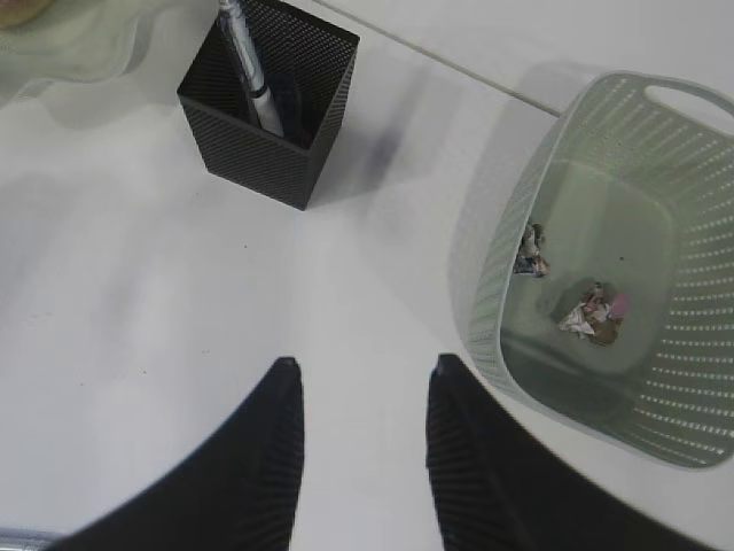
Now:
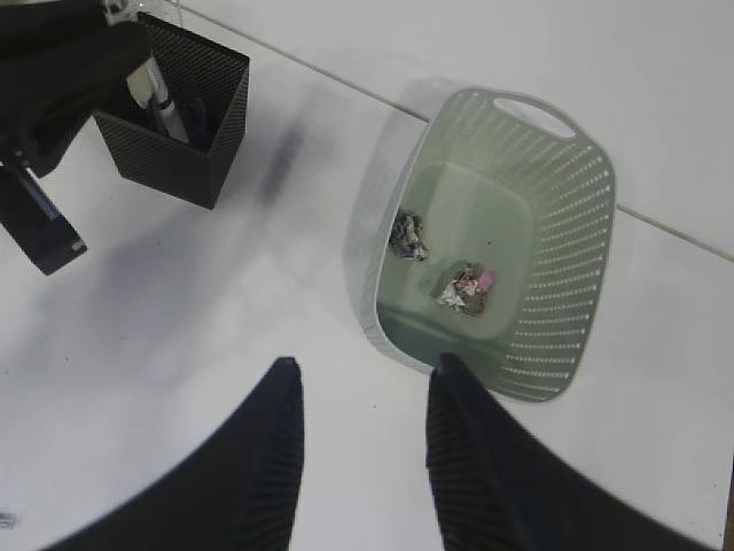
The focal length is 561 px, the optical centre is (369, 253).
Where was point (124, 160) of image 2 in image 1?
[212, 154]
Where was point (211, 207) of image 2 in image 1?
[303, 208]
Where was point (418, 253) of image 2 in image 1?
[538, 268]
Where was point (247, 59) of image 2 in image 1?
[356, 38]
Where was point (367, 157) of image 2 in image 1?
[478, 154]
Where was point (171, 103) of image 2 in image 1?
[267, 91]
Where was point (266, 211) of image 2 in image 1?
[363, 215]
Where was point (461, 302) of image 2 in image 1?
[590, 330]
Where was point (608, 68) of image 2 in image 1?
out of view
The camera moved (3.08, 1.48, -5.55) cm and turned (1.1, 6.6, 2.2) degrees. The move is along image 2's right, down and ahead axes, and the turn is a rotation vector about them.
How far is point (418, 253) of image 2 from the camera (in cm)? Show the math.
In image 1: (538, 268)
Lens distortion: small
Corrected for the turn = (538, 268) rotated by (-1.1, -6.6, -2.2) degrees = (470, 273)
Parallax in x = 470 - 418 = 52 px
Pixels from centre = 470 - 369 = 101 px
Depth = (focal length · move right - pixels from centre · move ahead) / parallax = (561 · 3.08 - 101 · (-5.55)) / 52 = (1727.88 - (-560.55)) / 52 = 2288.43 / 52 = 44.0 cm
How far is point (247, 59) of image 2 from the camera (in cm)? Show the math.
In image 1: (356, 38)
Lens distortion: small
Corrected for the turn = (356, 38) rotated by (-1.1, -6.6, -2.2) degrees = (283, 50)
Parallax in x = 283 - 247 = 36 px
Pixels from centre = 283 - 369 = -86 px
Depth = (focal length · move right - pixels from centre · move ahead) / parallax = (561 · 3.08 - (-86) · (-5.55)) / 36 = (1727.88 - 477.3) / 36 = 1250.58 / 36 = 34.7 cm
